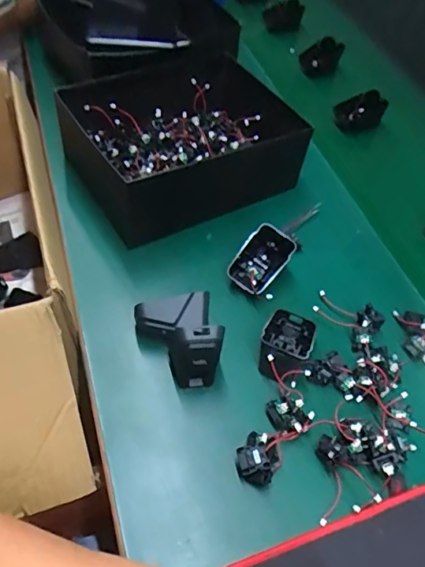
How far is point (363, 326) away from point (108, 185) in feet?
1.029

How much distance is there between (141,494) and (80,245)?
0.290 meters

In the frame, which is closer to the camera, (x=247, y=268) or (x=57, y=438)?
(x=57, y=438)

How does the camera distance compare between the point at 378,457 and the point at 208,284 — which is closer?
the point at 378,457

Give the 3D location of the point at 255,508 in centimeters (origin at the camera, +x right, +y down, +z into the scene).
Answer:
(3.3, 17.7, 38.2)

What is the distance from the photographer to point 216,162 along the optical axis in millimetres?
494

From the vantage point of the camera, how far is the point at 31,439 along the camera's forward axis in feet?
1.361

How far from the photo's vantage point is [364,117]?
69.6cm

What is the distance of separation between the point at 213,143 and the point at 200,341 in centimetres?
30.8

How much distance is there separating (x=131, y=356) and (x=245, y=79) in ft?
1.231

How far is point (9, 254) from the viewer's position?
2.210 ft

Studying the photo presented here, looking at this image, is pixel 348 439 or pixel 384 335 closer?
pixel 348 439

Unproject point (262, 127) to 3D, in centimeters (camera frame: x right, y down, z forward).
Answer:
(6.4, -19.7, 61.9)

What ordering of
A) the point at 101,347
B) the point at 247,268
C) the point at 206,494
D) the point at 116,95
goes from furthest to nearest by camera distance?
the point at 116,95 > the point at 247,268 > the point at 101,347 > the point at 206,494

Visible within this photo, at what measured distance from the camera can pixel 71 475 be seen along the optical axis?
0.425 m

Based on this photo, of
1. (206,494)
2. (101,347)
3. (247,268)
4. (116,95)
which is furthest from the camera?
(116,95)

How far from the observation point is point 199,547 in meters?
0.357

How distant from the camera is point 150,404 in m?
0.425

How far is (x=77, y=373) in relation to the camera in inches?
17.78

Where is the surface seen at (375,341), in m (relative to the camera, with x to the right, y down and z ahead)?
(0.157, 0.055, 0.469)

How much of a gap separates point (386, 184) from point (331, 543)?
2.302 ft

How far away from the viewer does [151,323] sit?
435 mm
